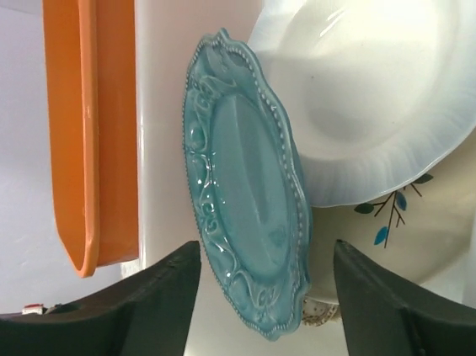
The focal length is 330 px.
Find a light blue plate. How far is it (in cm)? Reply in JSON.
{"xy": [251, 206], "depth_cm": 24.1}
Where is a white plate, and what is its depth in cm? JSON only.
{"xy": [382, 82], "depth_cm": 20.3}
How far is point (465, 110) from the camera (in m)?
0.14
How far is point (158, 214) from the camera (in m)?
0.32
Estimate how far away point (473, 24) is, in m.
0.15
